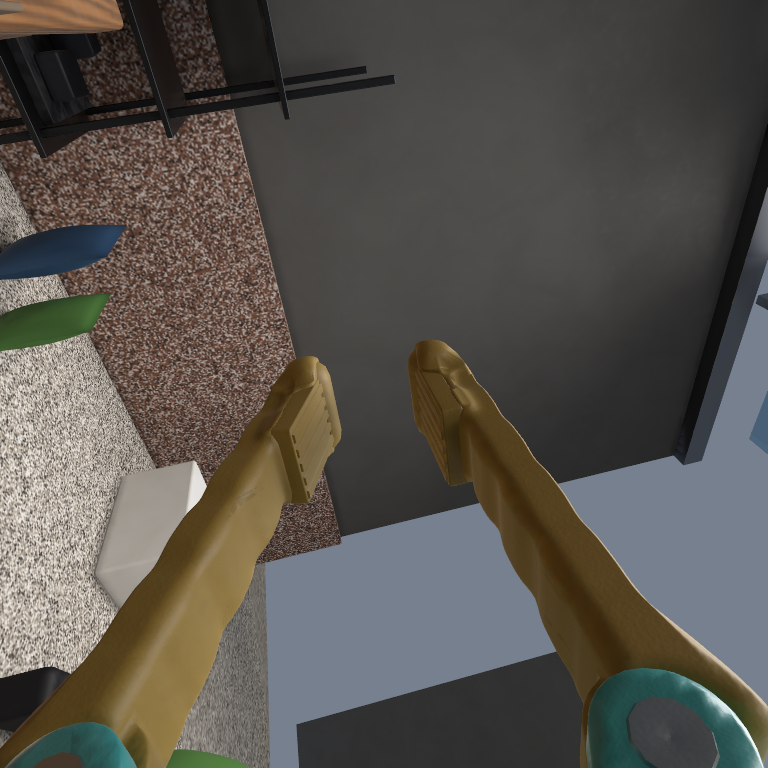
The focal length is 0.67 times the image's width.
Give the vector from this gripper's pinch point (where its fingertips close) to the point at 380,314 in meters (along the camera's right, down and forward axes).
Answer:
(-0.015, -0.370, 2.584)

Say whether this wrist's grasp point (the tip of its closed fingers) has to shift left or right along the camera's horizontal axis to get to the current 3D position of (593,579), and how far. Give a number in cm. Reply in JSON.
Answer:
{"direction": "right", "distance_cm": 3.8}

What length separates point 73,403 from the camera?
2.158m

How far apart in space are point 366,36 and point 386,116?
297 mm

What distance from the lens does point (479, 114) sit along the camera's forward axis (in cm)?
231.3

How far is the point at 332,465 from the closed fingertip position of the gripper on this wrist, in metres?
3.160

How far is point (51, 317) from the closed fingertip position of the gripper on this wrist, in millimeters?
1813

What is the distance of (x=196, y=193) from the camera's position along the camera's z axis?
7.210ft

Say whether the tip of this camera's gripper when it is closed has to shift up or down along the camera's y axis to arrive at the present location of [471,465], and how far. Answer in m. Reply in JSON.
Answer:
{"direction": "down", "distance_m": 0.018}

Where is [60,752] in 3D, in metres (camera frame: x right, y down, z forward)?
(-0.043, 0.049, 0.069)

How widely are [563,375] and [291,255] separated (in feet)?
6.000

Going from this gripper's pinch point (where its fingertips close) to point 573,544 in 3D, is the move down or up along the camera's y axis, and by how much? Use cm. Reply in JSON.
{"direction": "down", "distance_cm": 2.5}

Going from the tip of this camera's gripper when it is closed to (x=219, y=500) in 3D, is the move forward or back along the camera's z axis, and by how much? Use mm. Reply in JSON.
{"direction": "back", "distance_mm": 58}

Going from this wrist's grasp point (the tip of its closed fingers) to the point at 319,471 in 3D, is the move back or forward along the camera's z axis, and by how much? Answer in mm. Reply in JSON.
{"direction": "back", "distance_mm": 19}

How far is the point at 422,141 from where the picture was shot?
2.326 m

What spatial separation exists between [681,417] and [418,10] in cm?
309.1

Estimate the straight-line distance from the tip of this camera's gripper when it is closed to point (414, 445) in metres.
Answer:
3.182

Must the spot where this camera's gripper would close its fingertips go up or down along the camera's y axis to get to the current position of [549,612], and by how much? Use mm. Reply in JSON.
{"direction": "down", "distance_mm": 38}

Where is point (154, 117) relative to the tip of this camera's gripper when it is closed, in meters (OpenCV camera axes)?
(-0.692, -0.811, 1.407)

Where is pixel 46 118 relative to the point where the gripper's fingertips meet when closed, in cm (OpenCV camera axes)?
(-100.4, -79.6, 138.5)
